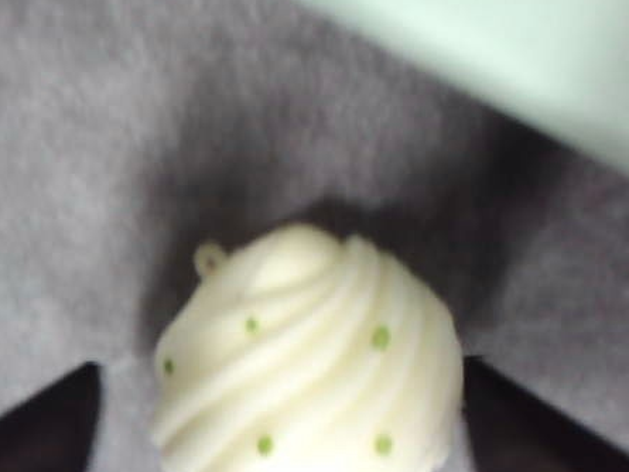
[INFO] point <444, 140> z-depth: 117 mm.
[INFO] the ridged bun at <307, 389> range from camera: 101 mm.
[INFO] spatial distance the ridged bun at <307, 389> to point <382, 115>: 51 mm.
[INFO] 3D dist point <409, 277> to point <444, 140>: 26 mm.
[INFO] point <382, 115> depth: 116 mm.
